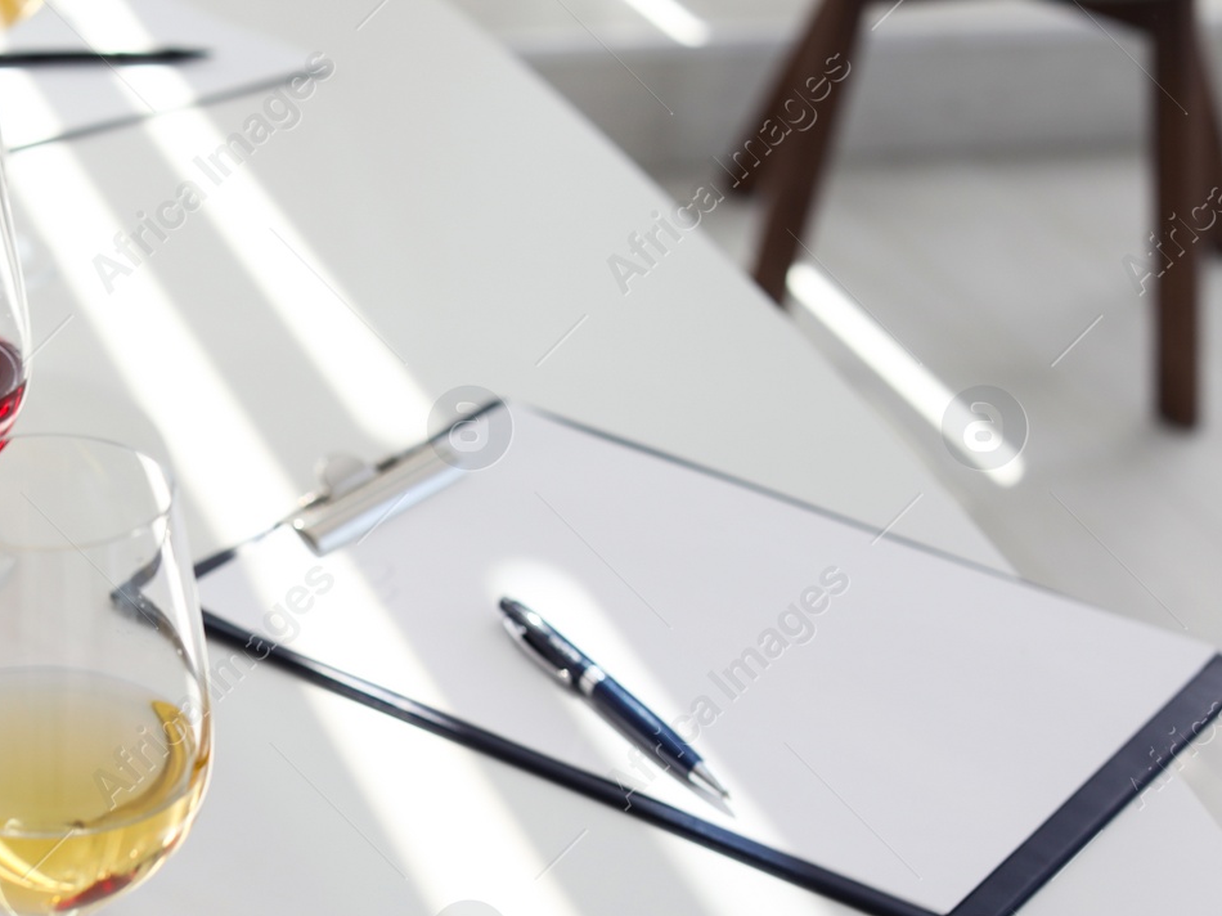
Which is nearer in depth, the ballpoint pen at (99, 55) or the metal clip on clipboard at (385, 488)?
Looks like the metal clip on clipboard.

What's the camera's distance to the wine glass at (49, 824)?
It's about 723 mm away.

